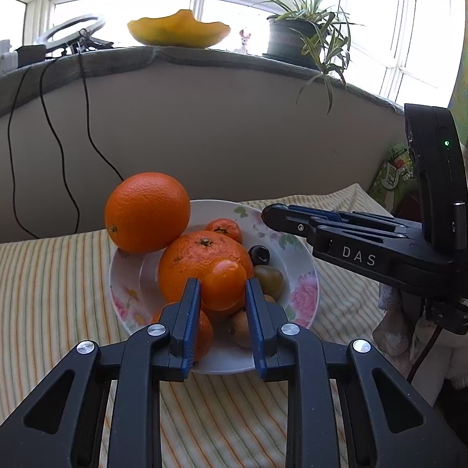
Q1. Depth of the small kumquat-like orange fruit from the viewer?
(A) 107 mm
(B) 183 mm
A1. (A)

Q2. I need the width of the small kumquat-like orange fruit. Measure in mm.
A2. 21 mm.

